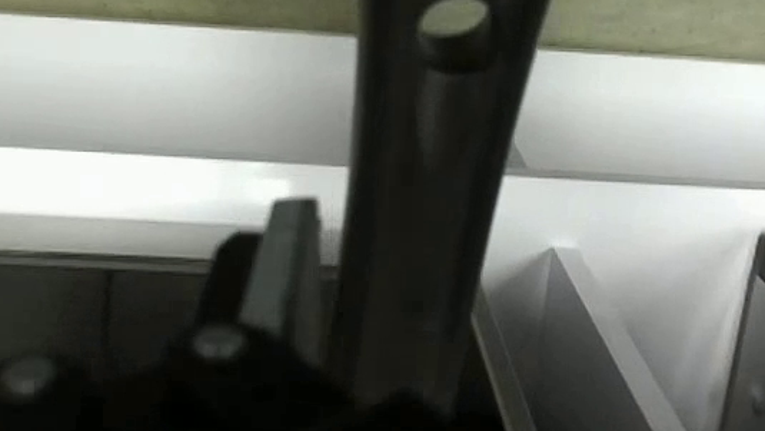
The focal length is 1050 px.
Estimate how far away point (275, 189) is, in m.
0.706
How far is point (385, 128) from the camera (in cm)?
17.7
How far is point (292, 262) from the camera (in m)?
0.134
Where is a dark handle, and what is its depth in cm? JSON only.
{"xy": [441, 76], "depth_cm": 16.7}
